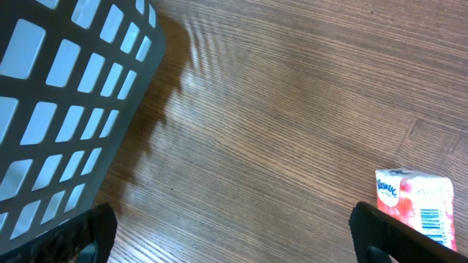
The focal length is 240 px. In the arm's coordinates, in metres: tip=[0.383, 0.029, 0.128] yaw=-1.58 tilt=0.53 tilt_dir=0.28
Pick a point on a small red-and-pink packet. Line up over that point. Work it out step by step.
Small red-and-pink packet: at (414, 193)
Going straight down, the gripper lands at: (257, 174)
Offset right in the picture: about 0.113 m
Offset up in the picture: about -0.004 m
Picture right, in the arm's axes = (cos(yaw), sin(yaw)) = (cos(-1.58), sin(-1.58)) = (-0.009, -1.000)
Picture up, in the arm's axes = (-sin(yaw), cos(yaw)) = (1.000, -0.009)
Move = offset right * picture right + offset up * picture up = 0.113 * (-0.009, -1.000) + (-0.004) * (1.000, -0.009) = (-0.005, -0.113) m
Goal = tip + move = (0.383, 0.029) + (-0.005, -0.113) = (0.378, -0.084) m
Length of the move = sqrt((-0.005)^2 + (-0.113)^2) = 0.113 m
Lined up before moving (within 0.02 m)? 0.113 >= 0.02, so no
